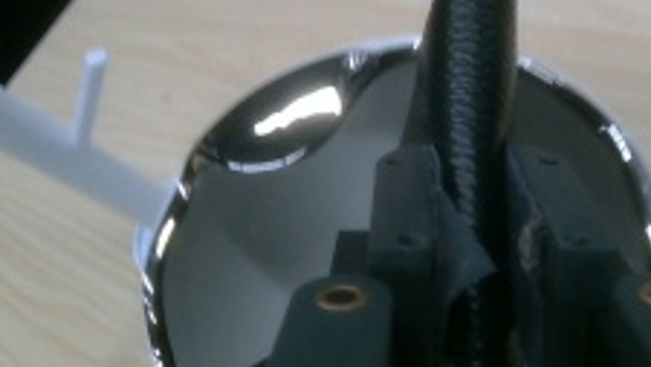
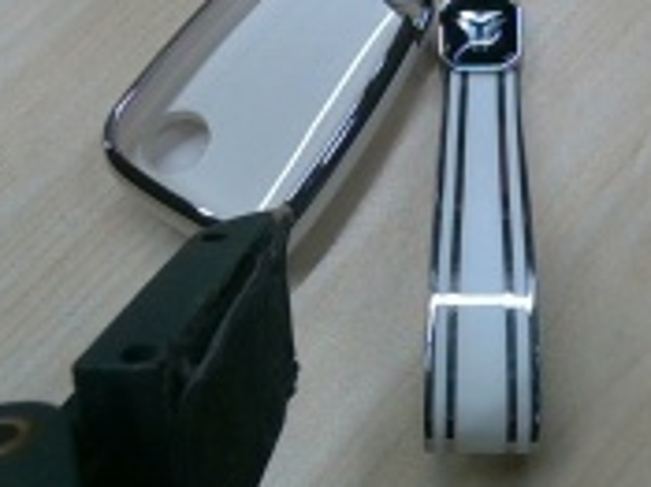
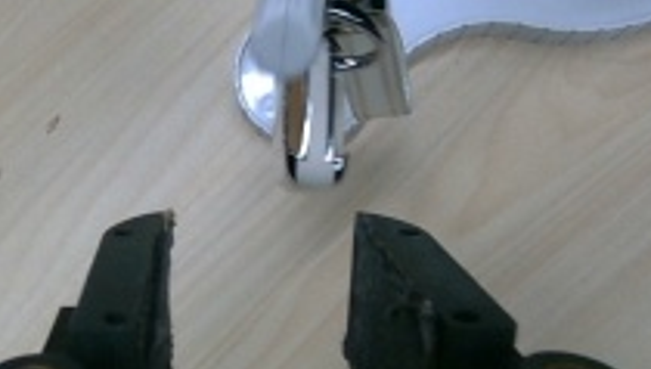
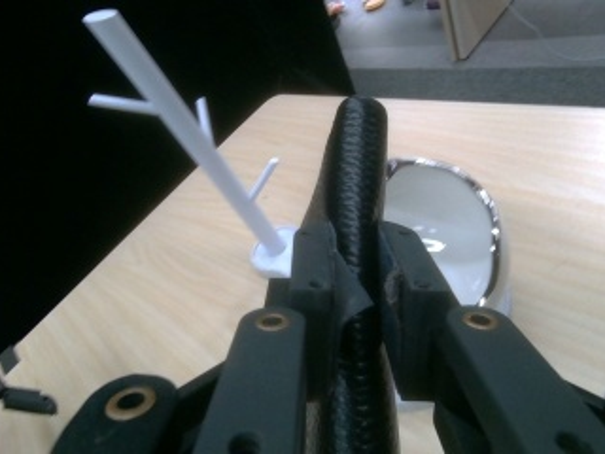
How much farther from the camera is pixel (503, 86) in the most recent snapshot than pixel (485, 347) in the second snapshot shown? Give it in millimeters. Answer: 1399 mm
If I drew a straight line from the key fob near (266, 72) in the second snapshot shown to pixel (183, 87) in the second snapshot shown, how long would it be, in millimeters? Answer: 15 mm
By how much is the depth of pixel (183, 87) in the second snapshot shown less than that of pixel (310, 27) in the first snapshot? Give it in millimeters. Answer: 203 mm
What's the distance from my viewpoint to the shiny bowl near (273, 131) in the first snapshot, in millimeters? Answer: 154 mm
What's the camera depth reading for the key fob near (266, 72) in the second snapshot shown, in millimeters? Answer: 151 mm
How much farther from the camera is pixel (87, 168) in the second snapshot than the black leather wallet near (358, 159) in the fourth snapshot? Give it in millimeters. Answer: 32 mm
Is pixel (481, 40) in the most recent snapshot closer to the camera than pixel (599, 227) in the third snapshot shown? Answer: no
